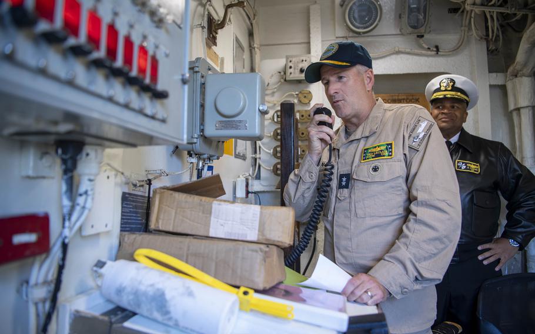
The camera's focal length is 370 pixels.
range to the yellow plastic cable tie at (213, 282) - 74.1 cm.
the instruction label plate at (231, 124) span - 8.9 cm.
